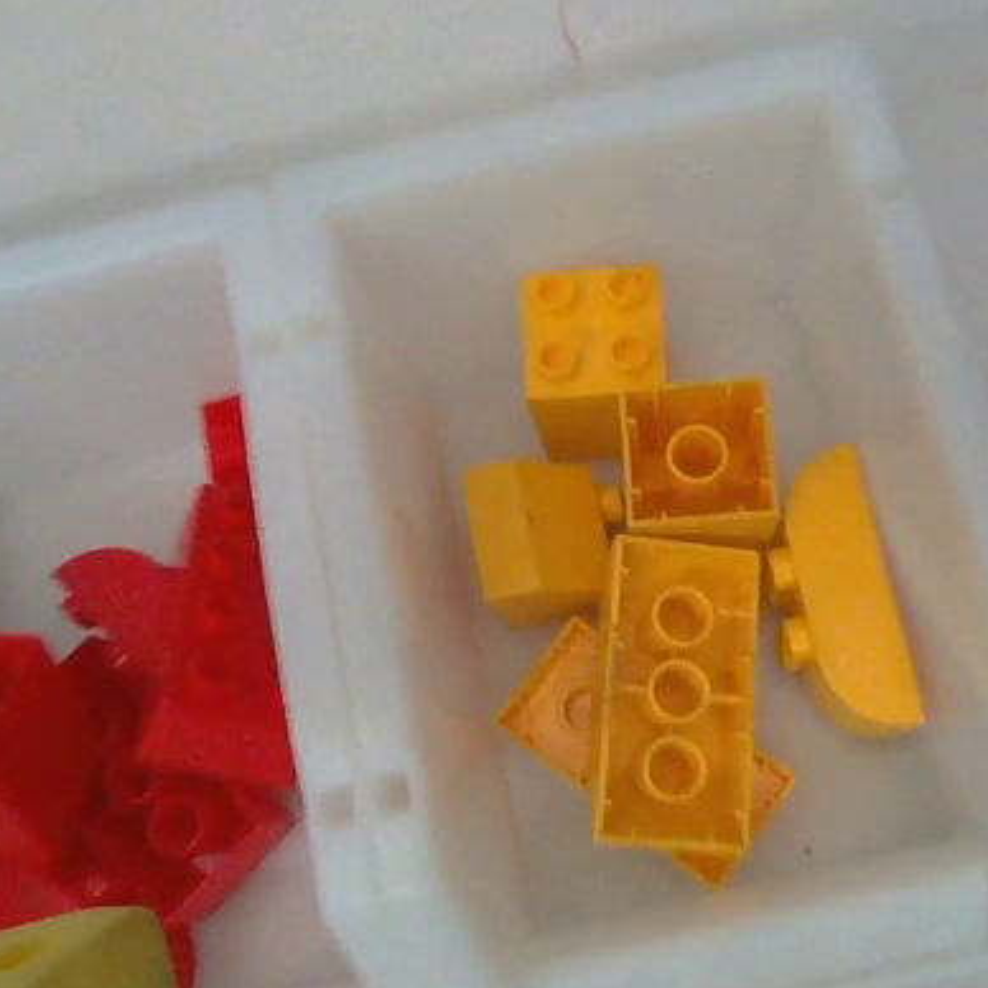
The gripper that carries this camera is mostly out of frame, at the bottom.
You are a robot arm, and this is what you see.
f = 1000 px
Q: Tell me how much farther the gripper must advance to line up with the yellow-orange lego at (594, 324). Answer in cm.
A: 15.7
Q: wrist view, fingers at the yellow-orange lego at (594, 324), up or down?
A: up
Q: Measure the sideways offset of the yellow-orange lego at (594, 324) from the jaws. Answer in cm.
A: left: 1.0
